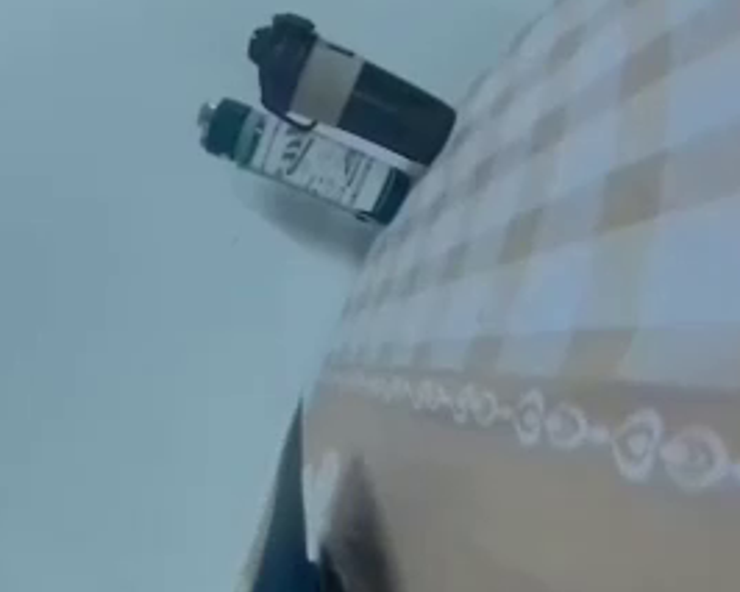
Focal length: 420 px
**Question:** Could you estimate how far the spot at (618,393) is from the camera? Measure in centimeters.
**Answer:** Close to 12.4 centimeters.

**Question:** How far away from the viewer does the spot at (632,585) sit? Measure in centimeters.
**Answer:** Around 8.6 centimeters.

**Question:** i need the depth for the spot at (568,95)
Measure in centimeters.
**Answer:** About 22.9 centimeters from the camera.

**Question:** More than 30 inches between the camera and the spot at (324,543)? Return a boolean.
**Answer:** False

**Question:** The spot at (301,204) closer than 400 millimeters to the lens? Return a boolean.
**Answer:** False

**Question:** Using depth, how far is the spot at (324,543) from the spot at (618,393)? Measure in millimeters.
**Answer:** roughly 244 millimeters

